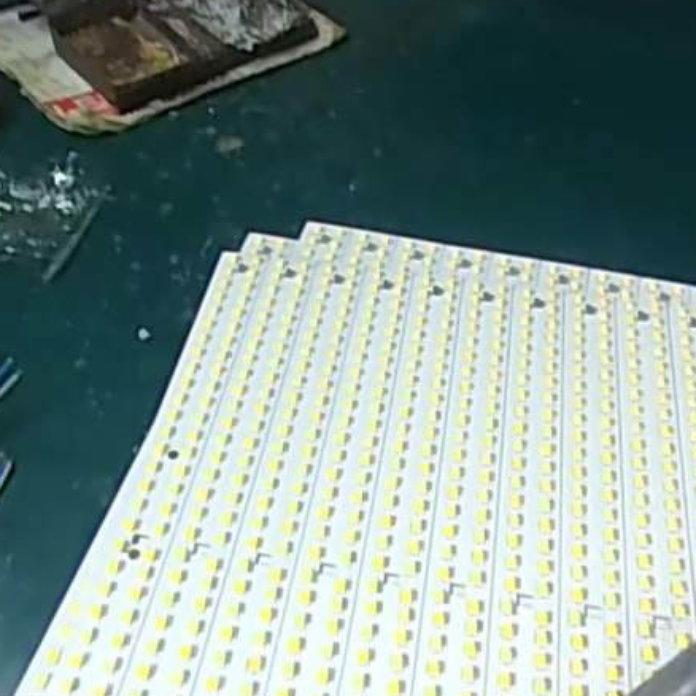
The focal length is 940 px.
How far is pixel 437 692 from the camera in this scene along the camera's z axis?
0.781 feet

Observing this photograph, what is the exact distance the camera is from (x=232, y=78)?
1.409 ft

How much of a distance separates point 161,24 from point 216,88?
0.050 meters

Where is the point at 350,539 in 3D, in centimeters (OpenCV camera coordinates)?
(0.1, 5.4, 26.8)

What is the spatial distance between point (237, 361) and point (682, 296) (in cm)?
16.0

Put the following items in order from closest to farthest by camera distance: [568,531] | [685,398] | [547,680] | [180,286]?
[547,680]
[568,531]
[685,398]
[180,286]

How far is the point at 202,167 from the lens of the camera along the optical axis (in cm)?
39.0

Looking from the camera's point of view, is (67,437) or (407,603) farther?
(67,437)

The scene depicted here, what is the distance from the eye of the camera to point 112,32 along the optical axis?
43.6 cm

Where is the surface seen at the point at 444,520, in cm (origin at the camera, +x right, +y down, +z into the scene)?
(2.8, 5.0, 27.2)

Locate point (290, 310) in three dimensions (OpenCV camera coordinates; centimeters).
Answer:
(-2.0, -1.3, 32.9)

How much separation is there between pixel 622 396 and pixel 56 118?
26.2 centimetres

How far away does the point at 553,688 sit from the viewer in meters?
0.238

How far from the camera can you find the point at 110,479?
0.286 metres

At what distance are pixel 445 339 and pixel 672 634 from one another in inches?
4.68

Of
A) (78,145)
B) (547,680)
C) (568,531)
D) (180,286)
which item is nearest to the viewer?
(547,680)

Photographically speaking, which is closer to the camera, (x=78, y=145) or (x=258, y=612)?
(x=258, y=612)

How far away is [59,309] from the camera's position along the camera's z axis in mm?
332

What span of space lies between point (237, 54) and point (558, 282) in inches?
7.39

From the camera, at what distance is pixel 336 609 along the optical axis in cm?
25.3

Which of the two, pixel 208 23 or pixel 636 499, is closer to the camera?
pixel 636 499

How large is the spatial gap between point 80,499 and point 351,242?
140 mm

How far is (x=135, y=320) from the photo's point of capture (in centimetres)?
33.0
